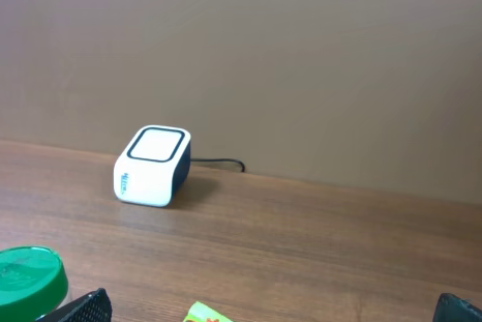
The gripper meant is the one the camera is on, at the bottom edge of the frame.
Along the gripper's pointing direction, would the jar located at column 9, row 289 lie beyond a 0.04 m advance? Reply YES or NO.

YES

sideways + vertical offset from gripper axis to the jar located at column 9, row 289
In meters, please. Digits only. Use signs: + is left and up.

[0.18, -0.09]

